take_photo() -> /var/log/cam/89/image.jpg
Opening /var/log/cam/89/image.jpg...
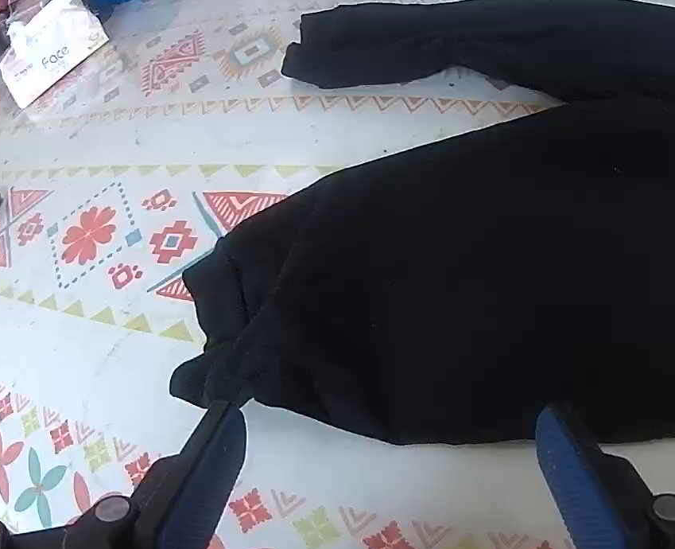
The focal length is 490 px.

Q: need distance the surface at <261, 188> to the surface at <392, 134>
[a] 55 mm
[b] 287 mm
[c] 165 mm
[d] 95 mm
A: d
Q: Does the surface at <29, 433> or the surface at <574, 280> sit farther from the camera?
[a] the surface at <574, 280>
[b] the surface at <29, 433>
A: b
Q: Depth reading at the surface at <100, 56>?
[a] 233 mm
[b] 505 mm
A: b
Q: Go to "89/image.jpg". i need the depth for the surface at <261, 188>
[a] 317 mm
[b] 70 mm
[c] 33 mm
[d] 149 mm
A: a
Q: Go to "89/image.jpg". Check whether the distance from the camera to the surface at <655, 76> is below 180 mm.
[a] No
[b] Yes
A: a
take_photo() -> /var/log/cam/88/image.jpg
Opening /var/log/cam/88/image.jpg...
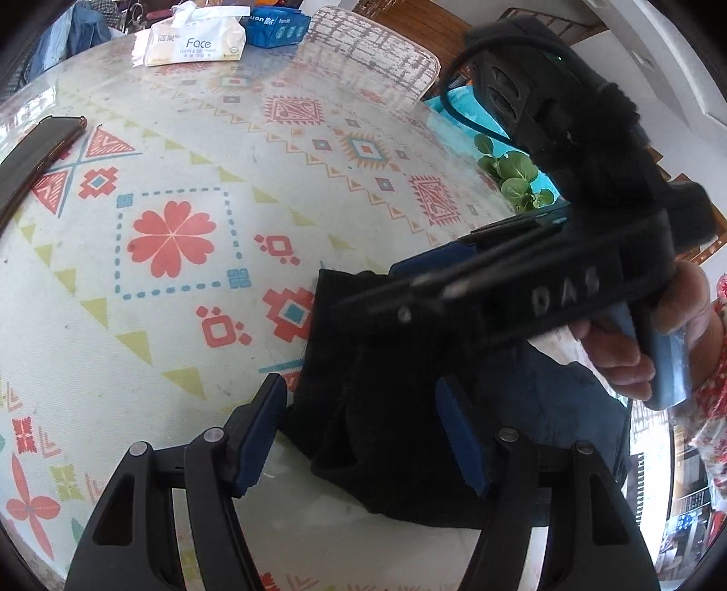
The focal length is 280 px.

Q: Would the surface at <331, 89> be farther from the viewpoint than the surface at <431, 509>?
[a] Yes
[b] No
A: a
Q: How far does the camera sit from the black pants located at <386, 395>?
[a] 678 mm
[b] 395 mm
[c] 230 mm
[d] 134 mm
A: d
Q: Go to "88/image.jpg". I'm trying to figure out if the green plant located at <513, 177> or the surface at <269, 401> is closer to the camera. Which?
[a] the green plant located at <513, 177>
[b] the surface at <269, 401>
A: b
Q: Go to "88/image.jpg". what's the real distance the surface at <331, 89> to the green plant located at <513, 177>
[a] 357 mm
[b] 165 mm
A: a
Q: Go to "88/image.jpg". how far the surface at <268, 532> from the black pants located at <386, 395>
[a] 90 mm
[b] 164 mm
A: a
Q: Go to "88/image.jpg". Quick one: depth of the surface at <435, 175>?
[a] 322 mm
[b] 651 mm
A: a
